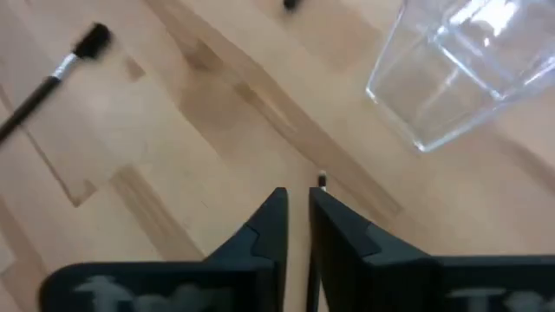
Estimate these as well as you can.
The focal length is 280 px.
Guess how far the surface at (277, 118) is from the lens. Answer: 176 millimeters or so.
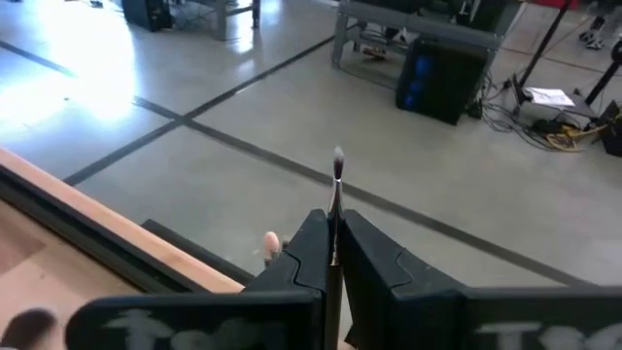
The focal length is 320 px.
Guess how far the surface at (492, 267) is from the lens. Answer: 1321 millimeters or so.
